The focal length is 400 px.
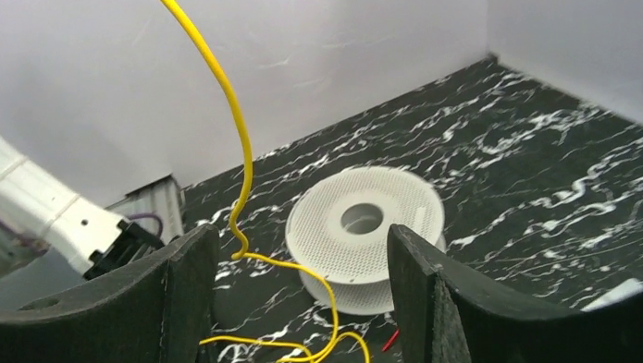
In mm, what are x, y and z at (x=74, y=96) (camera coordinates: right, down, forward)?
(-403, -139, 650)

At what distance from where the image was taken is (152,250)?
468mm

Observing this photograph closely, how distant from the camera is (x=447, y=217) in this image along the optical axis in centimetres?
56.3

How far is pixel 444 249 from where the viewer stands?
52.1cm

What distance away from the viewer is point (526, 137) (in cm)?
65.3

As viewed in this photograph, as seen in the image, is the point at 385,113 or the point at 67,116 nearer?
the point at 67,116

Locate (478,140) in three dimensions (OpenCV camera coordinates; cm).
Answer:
(26.4, -6.8, 67.2)

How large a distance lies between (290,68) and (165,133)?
262 mm

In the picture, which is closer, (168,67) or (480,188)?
(480,188)

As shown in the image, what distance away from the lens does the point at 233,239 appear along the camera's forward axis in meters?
0.63

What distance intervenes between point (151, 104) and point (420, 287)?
0.70m

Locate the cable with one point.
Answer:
[239, 120]

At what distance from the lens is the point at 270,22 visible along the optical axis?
70.1cm

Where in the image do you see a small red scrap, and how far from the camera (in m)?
(390, 341), 0.441 m

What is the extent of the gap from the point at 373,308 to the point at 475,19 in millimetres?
677

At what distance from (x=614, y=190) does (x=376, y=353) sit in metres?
0.39

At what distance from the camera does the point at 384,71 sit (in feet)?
2.75

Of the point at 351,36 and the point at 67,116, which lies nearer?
the point at 67,116

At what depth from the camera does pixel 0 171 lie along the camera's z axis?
40.3cm
